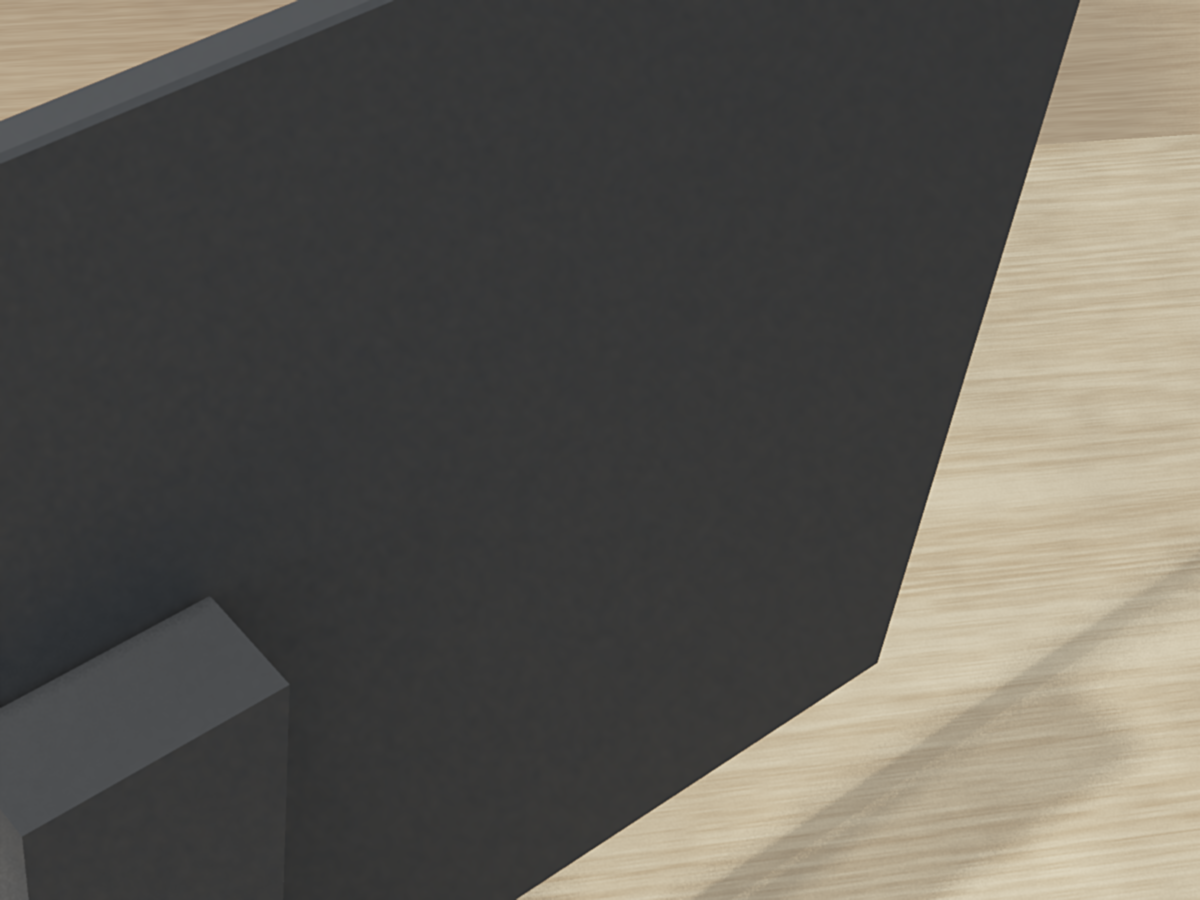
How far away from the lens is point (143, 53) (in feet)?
6.379

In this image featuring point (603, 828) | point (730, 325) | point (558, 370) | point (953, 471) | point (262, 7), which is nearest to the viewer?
point (558, 370)

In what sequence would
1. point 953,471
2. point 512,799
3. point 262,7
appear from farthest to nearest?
point 262,7, point 953,471, point 512,799

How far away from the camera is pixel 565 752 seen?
0.619m

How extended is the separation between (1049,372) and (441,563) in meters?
0.463

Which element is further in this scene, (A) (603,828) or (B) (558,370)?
(A) (603,828)

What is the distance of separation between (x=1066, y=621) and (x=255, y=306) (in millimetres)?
488

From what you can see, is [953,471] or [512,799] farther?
[953,471]

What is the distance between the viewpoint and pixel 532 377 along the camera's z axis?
498 millimetres

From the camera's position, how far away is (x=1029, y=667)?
0.840 m

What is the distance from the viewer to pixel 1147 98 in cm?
204.0

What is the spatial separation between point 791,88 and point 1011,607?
39.7 cm

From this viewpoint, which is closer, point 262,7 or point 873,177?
point 873,177

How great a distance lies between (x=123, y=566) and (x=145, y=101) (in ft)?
0.335

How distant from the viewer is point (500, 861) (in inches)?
24.98

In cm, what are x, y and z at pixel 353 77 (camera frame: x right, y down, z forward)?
(-3.9, -5.9, 40.4)

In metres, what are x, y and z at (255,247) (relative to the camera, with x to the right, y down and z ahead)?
(-0.056, -0.033, 0.414)

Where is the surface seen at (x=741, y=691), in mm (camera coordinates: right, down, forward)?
(37, 63, 669)

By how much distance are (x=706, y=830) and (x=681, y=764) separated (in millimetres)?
115

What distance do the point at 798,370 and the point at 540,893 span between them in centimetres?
24.9

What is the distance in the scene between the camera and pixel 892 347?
59.8cm

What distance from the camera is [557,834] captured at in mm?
648

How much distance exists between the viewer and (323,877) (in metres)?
0.575
